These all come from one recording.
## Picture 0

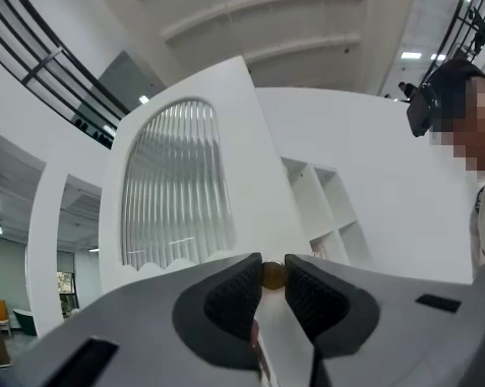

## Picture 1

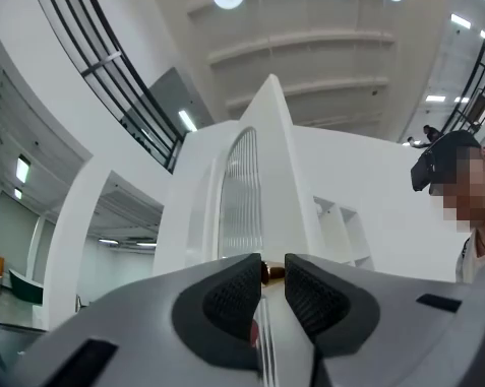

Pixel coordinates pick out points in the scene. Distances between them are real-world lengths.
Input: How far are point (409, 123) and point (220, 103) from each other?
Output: That's roughly 5.68 meters.
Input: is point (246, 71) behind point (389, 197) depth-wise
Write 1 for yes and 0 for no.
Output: 1
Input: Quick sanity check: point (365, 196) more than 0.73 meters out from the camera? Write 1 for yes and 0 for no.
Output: 1
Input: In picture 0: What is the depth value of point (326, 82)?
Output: Estimated at 3.98 meters.
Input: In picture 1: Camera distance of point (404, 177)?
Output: Somewhere near 0.90 meters.
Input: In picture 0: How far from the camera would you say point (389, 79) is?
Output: The camera is 2.53 meters from point (389, 79).
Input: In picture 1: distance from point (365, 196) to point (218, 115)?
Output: Somewhere around 3.91 meters.
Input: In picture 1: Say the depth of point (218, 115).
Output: 3.82 meters, roughly.
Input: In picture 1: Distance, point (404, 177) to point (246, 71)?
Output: 4.41 meters or so.
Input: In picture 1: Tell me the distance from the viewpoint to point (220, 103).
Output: I'd estimate 3.95 meters.
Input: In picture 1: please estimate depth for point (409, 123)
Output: It's about 2.58 meters away.
